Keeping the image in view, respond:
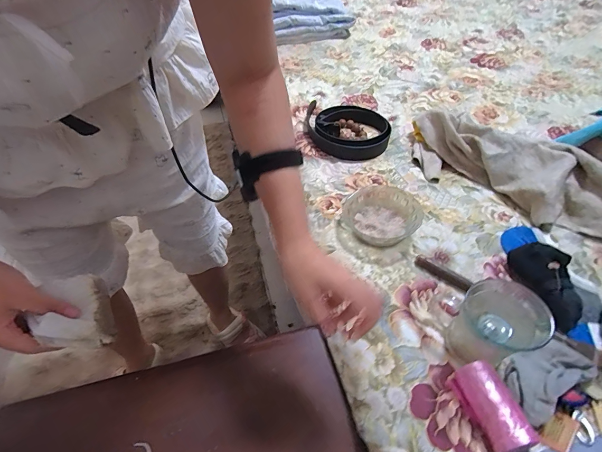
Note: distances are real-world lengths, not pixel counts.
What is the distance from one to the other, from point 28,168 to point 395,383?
519mm

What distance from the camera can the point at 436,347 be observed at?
45.1 centimetres

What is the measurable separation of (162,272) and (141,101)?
824mm

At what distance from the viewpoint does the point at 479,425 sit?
14.77 inches

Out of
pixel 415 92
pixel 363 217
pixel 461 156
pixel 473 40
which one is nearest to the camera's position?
pixel 363 217

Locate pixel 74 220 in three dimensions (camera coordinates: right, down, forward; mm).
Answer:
(-350, -9, 487)

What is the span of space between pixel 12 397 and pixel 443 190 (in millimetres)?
1172

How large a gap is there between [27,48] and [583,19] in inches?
60.75

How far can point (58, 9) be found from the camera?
21.4 centimetres

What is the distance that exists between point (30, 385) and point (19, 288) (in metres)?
0.799

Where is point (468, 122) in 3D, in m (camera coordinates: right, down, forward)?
(0.337, -0.208, 0.669)

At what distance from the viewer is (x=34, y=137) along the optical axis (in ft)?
1.199

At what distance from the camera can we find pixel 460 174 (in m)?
0.675

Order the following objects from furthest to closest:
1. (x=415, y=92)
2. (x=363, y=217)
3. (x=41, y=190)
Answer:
(x=415, y=92)
(x=363, y=217)
(x=41, y=190)

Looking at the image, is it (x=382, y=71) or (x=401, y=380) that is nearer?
(x=401, y=380)

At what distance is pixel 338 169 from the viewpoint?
0.701 meters

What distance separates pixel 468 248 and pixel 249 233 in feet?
2.676

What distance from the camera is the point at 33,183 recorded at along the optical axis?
381mm

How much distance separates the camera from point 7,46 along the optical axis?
217 millimetres

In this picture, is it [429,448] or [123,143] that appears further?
[123,143]

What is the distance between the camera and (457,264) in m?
0.531

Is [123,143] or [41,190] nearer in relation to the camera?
[41,190]

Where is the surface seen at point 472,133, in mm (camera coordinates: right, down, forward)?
(338, -182, 653)
